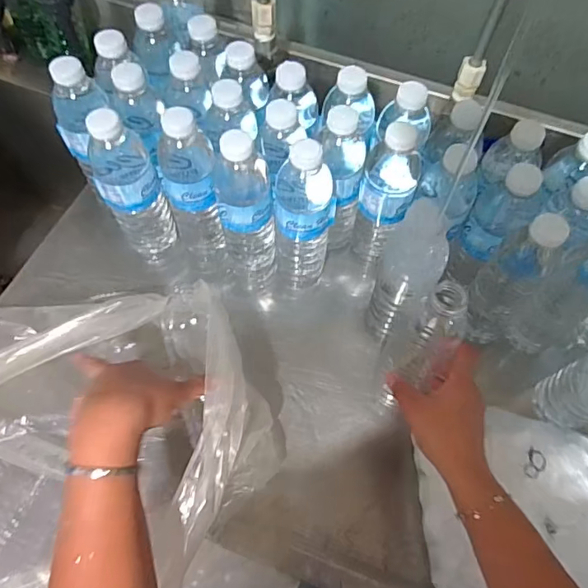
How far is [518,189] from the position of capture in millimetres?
459

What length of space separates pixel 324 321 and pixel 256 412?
0.713ft

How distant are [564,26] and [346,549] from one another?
0.70m

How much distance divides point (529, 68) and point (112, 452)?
0.71m

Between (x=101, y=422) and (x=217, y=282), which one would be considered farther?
(x=217, y=282)

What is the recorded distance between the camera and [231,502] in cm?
45.9

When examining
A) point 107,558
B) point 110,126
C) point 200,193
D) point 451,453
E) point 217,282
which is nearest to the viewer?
point 107,558

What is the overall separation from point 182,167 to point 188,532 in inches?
13.93

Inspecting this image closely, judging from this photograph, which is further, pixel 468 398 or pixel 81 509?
pixel 468 398

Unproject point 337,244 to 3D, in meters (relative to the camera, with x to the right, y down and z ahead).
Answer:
(0.061, -0.066, 0.658)

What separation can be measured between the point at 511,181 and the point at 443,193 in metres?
0.07

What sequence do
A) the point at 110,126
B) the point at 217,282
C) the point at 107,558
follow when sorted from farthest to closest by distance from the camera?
the point at 217,282 → the point at 110,126 → the point at 107,558

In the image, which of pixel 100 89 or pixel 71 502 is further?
pixel 100 89

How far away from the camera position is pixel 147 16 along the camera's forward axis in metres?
0.56

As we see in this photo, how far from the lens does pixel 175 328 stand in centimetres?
51.7

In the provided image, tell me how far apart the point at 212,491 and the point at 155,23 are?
1.683 feet

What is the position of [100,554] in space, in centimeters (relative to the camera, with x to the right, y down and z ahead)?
(-13.3, 18.1, 32.7)

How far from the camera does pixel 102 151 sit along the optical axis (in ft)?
1.63

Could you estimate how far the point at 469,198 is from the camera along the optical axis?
0.50m

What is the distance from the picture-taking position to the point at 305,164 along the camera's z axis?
0.46 meters

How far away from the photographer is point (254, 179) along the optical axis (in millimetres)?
496

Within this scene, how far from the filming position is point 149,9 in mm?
560

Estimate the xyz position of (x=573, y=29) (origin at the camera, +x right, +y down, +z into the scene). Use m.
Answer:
(0.368, -0.344, 0.631)
